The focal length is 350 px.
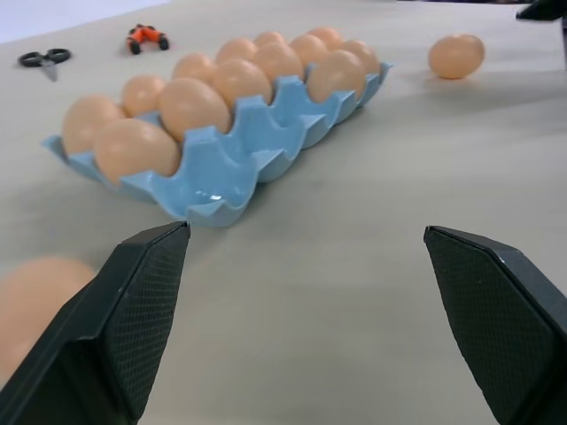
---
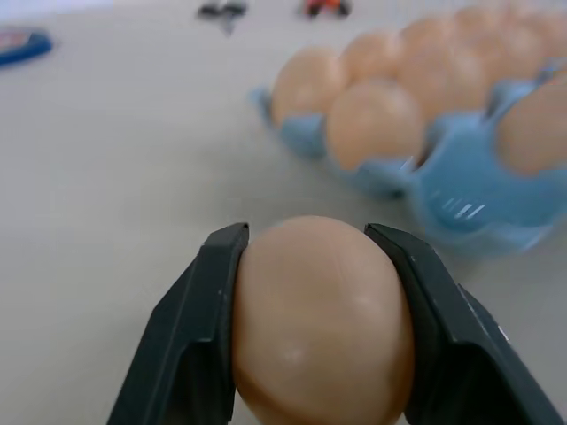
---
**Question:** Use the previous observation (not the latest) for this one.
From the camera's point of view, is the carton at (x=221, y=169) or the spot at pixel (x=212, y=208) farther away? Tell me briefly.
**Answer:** Looks like the carton at (x=221, y=169).

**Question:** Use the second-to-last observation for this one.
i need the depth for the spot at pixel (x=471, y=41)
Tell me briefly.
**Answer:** About 309 mm.

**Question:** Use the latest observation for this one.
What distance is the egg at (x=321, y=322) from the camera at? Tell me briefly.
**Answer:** Roughly 63 mm from the viewpoint.

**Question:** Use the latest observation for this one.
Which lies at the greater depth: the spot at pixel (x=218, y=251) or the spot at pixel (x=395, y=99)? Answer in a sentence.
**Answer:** The spot at pixel (x=395, y=99) is further away.

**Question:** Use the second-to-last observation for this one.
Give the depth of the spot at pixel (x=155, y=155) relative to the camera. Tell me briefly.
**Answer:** About 182 mm.

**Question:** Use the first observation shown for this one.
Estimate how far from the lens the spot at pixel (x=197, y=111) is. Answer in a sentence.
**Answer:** I'd estimate 206 mm.

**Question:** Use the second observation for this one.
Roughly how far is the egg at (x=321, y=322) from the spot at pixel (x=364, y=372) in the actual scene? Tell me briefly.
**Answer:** Estimated: 11 mm.

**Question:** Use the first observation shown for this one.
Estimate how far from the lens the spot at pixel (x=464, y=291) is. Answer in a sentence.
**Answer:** The camera is 82 mm from the spot at pixel (x=464, y=291).

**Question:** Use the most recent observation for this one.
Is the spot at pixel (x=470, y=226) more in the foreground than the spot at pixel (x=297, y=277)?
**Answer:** No.

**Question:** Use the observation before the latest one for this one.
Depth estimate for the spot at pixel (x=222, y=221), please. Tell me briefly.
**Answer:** Maybe 168 mm.

